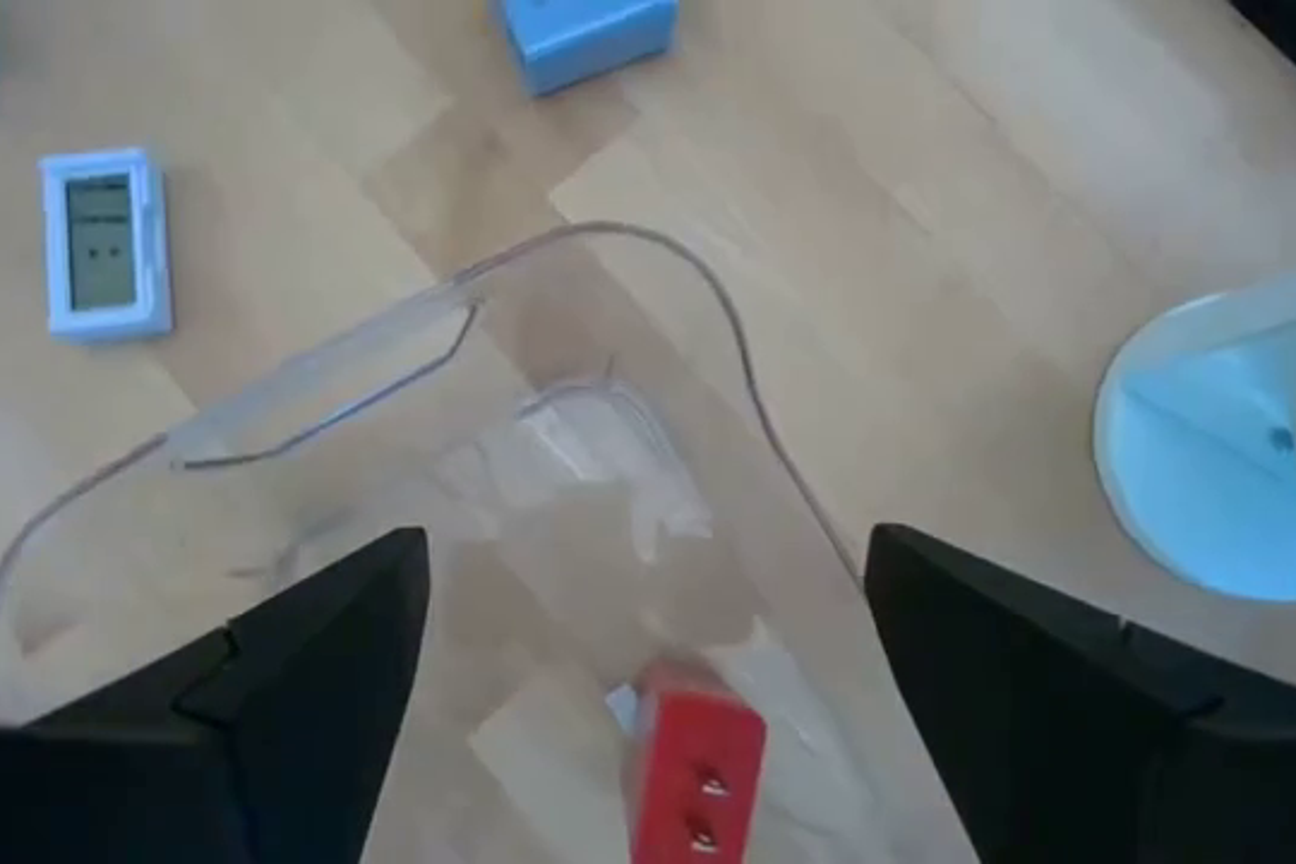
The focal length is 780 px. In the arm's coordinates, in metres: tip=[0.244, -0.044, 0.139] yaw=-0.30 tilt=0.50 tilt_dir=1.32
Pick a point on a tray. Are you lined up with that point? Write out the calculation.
Tray: pixel (301, 394)
Where the gripper would land: (628, 546)
Error right in the picture ≈ -0.112 m
Error up in the picture ≈ 0.051 m
Picture right, in the arm's axes = (cos(yaw), sin(yaw)) = (cos(-0.30), sin(-0.30)) = (0.955, -0.296)
Picture up, in the arm's axes = (-sin(yaw), cos(yaw)) = (0.296, 0.955)
Move = error right × picture right + error up × picture up = -0.112 × (0.955, -0.296) + 0.051 × (0.296, 0.955) = (-0.092, 0.082) m
Target = tip + move = (0.244, -0.044) + (-0.092, 0.082) = (0.152, 0.038) m
Length of the move = √((-0.092)² + 0.082²) = 0.123 m
Lined up (within 0.02 m)? 0.123 ≥ 0.02, so no
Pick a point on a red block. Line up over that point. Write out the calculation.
Red block: pixel (690, 766)
Where the gripper would land: (628, 546)
Error right in the picture ≈ 0.014 m
Error up in the picture ≈ -0.054 m
Picture right, in the arm's axes = (cos(yaw), sin(yaw)) = (cos(-0.30), sin(-0.30)) = (0.955, -0.296)
Picture up, in the arm's axes = (-sin(yaw), cos(yaw)) = (0.296, 0.955)
Move = error right × picture right + error up × picture up = 0.014 × (0.955, -0.296) + (-0.054) × (0.296, 0.955) = (-0.003, -0.056) m
Target = tip + move = (0.244, -0.044) + (-0.003, -0.056) = (0.241, -0.100) m
Length of the move = √((-0.003)² + (-0.056)²) = 0.056 m
Lined up before moving (within 0.02 m)? 0.056 ≥ 0.02, so no
